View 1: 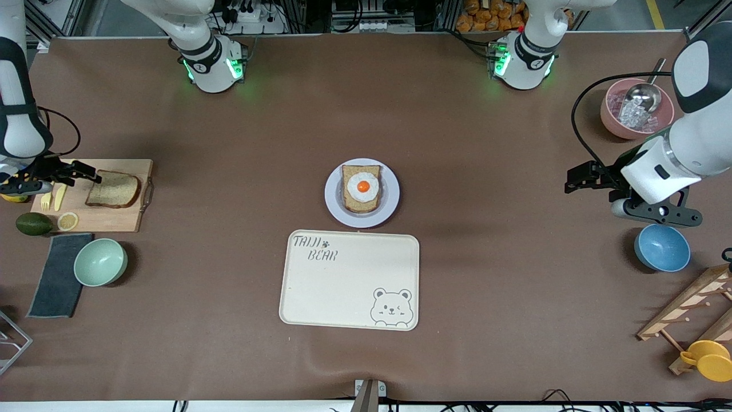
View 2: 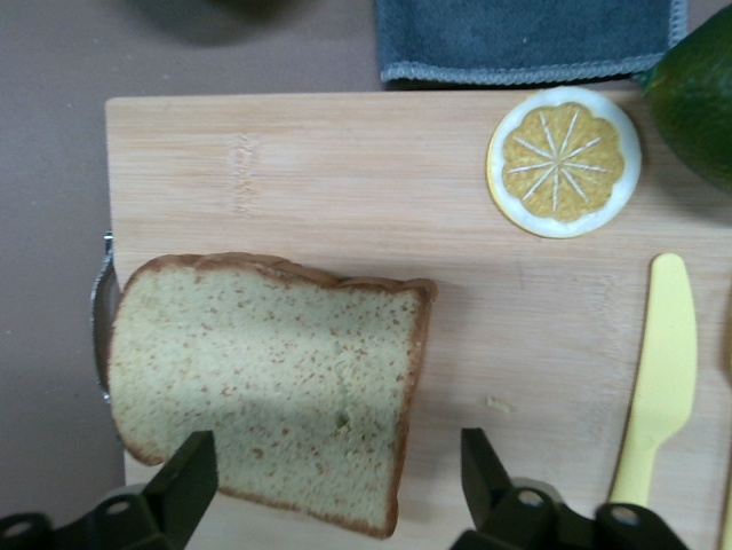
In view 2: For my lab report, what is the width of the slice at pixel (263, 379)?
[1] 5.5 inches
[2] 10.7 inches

1

